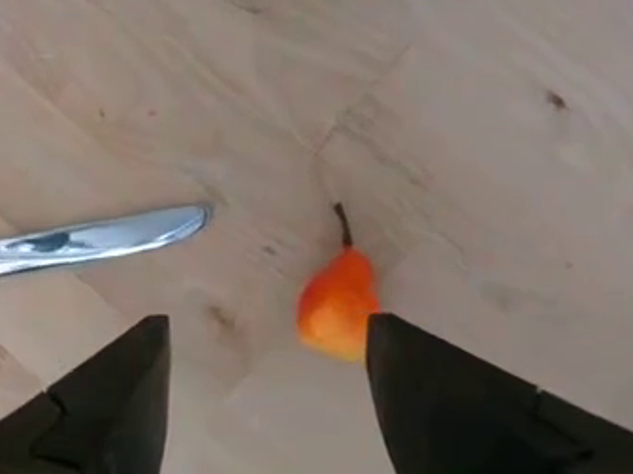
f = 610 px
Input: Camera distance of the spot at pixel column 586, row 224?
(A) 312 mm
(B) 207 mm
Output: (B)
Input: How much distance separates the camera from the spot at pixel column 571, row 111?
(A) 393 mm
(B) 200 mm
Output: (B)
Input: Estimate depth: the spot at pixel column 547, row 373.
(A) 116 mm
(B) 217 mm
Output: (B)
Input: How far does the spot at pixel column 588, row 226 lie from the point of view of this shot?
(A) 207 mm
(B) 144 mm
Output: (A)
